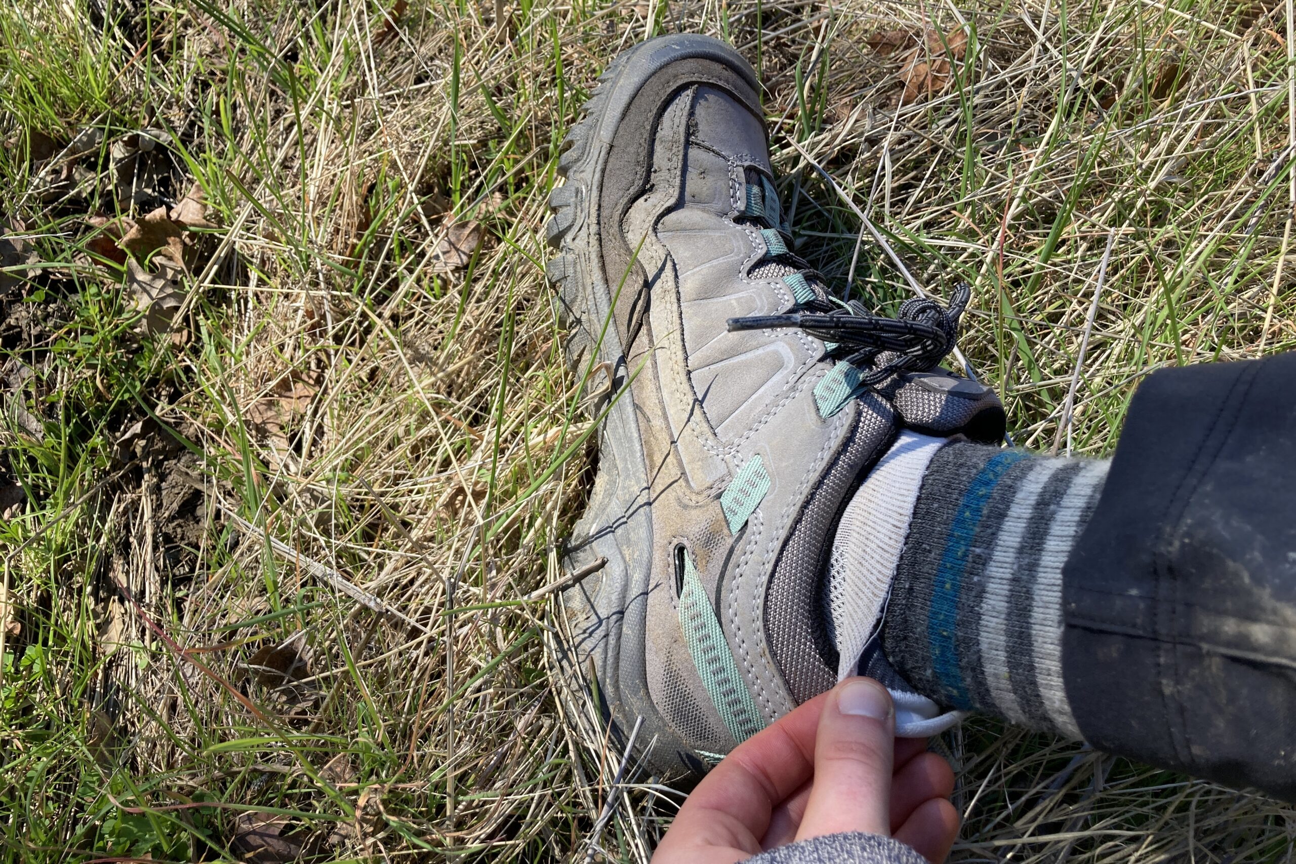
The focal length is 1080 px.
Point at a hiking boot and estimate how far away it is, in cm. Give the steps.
Location: (713, 409)
Opposite edges: (692, 35), (729, 746)
Apparent span = sqrt((729 - 692)**2 + (746 - 35)**2) = 712 px
Actual span ~ 28.6 cm
Distance from the camera = focal length * actual span / apparent span = 1080 * 28.6 / 712 = 43.4 cm
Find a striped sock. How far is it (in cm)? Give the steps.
Location: (989, 583)
Opposite edges: (976, 710), (1007, 450)
Apparent span = sqrt((1007 - 976)**2 + (710 - 450)**2) = 262 px
Actual span ~ 8.4 cm
Distance from the camera = focal length * actual span / apparent span = 1080 * 8.4 / 262 = 34.6 cm
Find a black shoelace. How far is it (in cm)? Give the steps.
Location: (878, 332)
Opposite edges: (730, 329), (956, 335)
Apparent span = sqrt((956 - 730)**2 + (335 - 329)**2) = 226 px
Actual span ~ 8.5 cm
Distance from the camera = focal length * actual span / apparent span = 1080 * 8.5 / 226 = 40.6 cm
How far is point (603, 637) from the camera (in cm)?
42.8
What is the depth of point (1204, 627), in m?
0.292
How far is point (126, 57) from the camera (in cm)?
57.6
